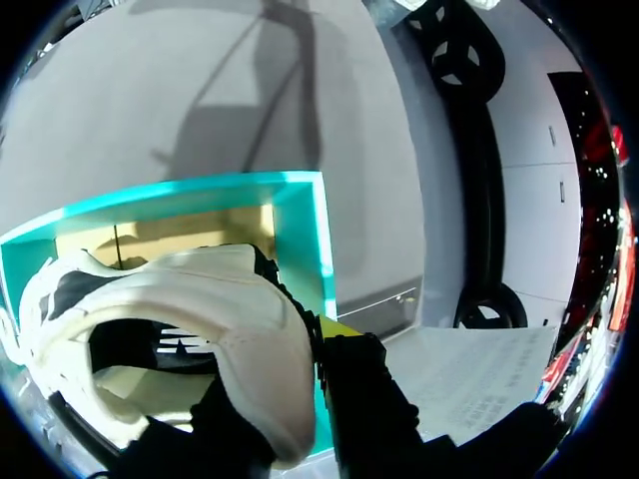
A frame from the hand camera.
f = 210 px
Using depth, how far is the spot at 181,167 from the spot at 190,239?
about 9.0 cm
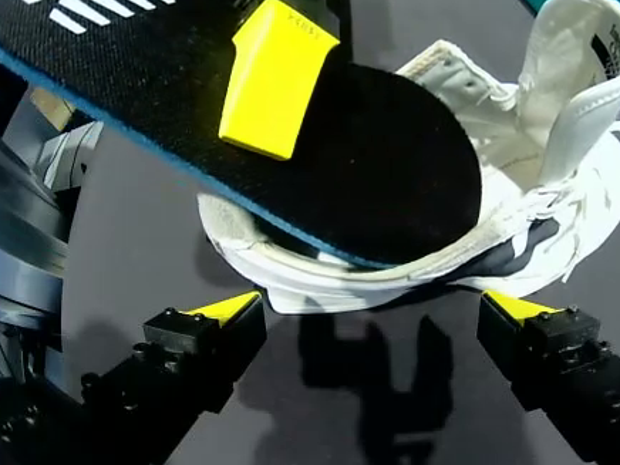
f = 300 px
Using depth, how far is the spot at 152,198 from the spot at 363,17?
about 30.9 cm
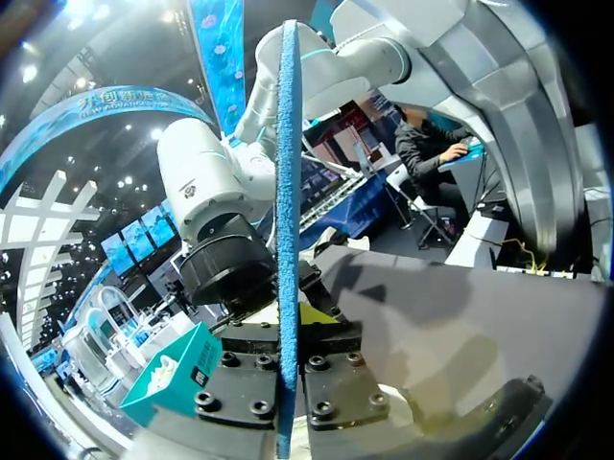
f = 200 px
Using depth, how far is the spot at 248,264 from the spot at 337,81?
about 30.1 cm
